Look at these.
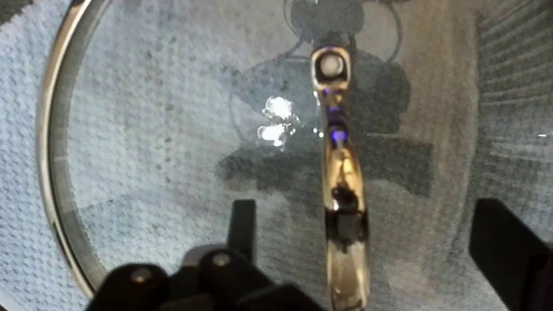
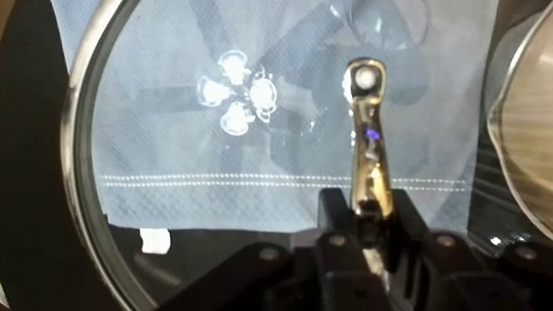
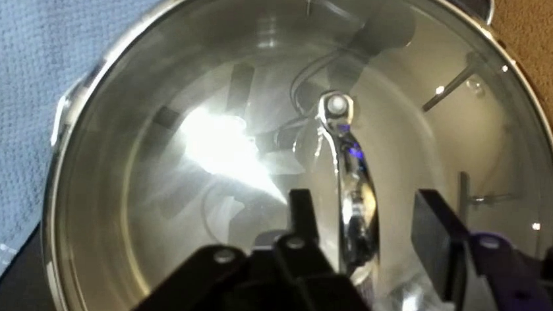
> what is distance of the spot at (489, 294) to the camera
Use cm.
9.7 cm
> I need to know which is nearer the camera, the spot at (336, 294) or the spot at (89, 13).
the spot at (336, 294)
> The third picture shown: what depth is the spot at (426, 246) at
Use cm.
15.7 cm
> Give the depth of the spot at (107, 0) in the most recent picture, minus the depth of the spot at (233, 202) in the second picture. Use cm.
-20.1 cm
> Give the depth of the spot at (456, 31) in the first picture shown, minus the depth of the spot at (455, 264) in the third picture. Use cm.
6.4 cm
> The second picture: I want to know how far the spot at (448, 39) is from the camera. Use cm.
42.6 cm
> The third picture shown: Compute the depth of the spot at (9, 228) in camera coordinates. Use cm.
31.3 cm
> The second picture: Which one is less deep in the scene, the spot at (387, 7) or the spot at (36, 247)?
the spot at (387, 7)
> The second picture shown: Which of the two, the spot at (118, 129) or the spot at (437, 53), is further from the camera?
the spot at (118, 129)
